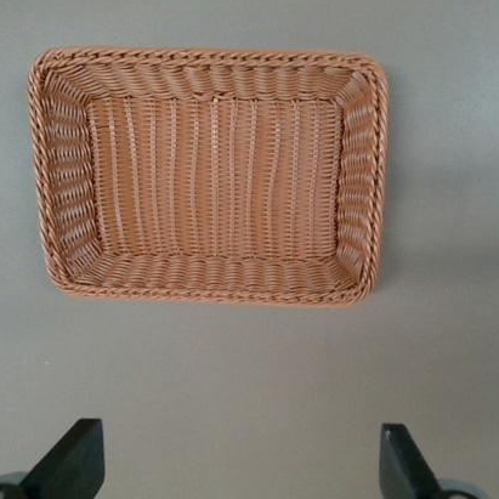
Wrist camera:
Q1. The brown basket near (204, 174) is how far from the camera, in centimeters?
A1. 52.1 centimeters

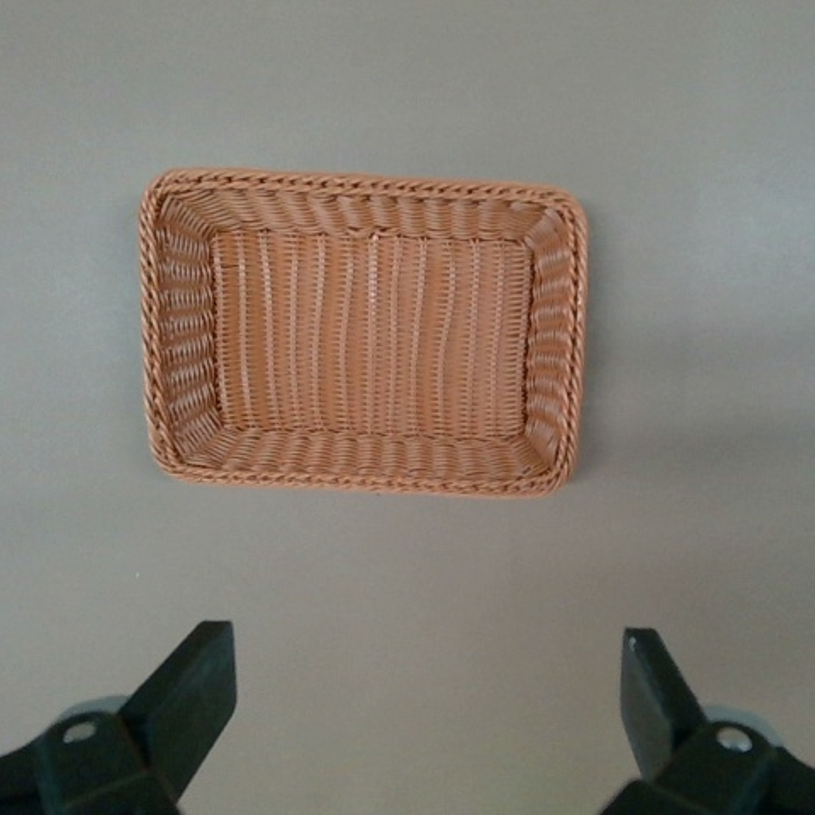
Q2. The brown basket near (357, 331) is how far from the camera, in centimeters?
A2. 57.5 centimeters

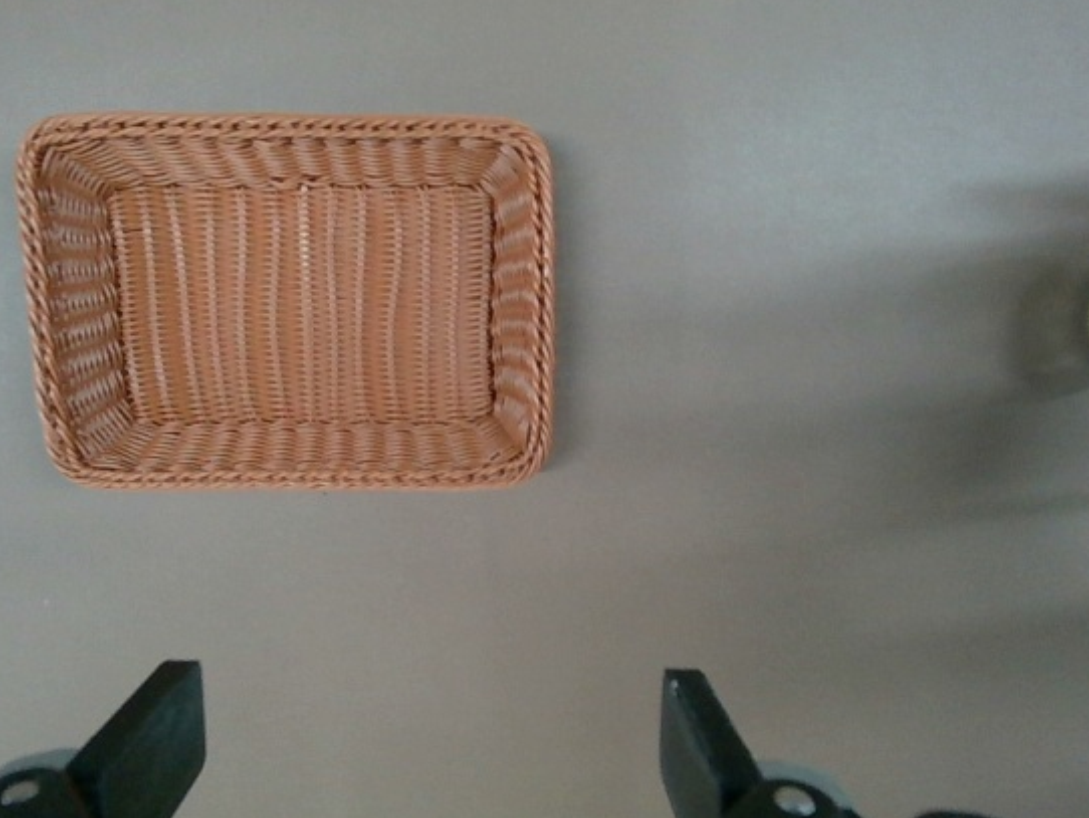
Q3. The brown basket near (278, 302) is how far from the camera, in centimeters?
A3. 57.4 centimeters

